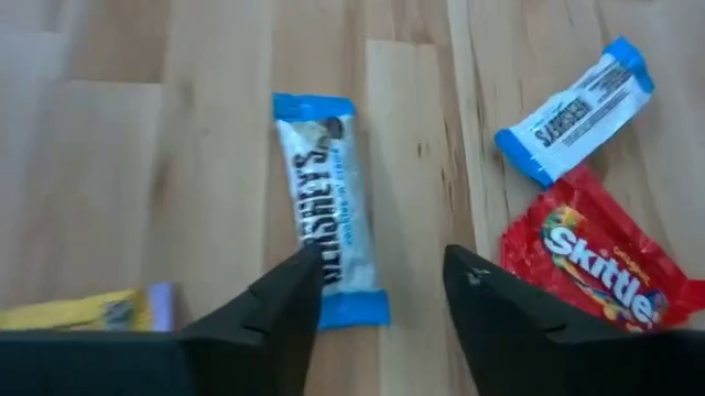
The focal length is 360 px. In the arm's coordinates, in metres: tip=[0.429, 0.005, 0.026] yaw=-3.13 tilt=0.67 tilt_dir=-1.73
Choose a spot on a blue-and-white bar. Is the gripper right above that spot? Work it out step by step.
Blue-and-white bar: at (328, 215)
Where the gripper would land: (375, 271)
Gap right in the image ~ -0.018 m
Gap up in the image ~ 0.020 m
Image right, in the arm's axes = (cos(yaw), sin(yaw)) = (cos(-3.13), sin(-3.13)) = (-1.000, -0.012)
Image up, in the arm's axes = (-sin(yaw), cos(yaw)) = (0.012, -1.000)
Move = gap right * image right + gap up * image up = -0.018 * (-1.000, -0.012) + 0.020 * (0.012, -1.000) = (0.018, -0.020) m
New position = tip + move = (0.429, 0.005) + (0.018, -0.020) = (0.447, -0.015) m
Distance to move = sqrt(0.018**2 + (-0.020)**2) = 0.027 m
Lined up (within 0.02 m)? 0.027 >= 0.02, so no
